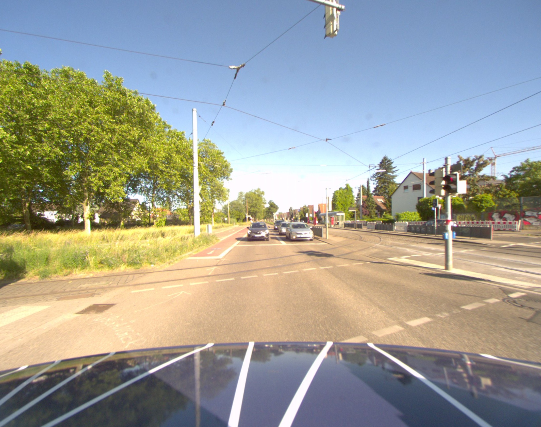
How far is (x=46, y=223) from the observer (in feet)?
139

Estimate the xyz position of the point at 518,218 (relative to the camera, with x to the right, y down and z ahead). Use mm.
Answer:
(26702, 653, 27489)

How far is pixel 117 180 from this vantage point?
2438 cm

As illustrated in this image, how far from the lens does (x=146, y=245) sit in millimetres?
10098

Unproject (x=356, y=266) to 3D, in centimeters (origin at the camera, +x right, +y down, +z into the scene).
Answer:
(306, 193, 854)

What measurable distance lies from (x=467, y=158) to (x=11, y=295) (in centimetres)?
4496

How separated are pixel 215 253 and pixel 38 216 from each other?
49974 mm

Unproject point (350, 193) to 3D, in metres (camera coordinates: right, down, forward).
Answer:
(25.32, -6.26, 77.16)

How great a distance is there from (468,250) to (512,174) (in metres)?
63.9

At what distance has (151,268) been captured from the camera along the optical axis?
7.96 metres

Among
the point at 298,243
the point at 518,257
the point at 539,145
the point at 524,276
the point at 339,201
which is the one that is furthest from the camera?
the point at 539,145

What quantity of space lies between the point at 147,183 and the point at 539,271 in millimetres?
46056

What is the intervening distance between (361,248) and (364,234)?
11.7 meters

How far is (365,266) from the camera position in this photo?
8.32m

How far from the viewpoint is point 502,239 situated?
1729 cm

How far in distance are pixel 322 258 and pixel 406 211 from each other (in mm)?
51591

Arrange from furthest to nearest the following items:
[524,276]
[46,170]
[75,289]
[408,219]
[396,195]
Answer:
[396,195] → [408,219] → [46,170] → [524,276] → [75,289]

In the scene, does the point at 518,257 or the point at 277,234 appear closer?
the point at 518,257

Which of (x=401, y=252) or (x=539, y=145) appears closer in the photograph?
(x=401, y=252)

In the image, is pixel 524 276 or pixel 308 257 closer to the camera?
pixel 524 276

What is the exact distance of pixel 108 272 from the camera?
7.35 metres

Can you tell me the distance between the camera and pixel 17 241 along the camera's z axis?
13.9 metres

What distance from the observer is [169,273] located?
7.64 metres
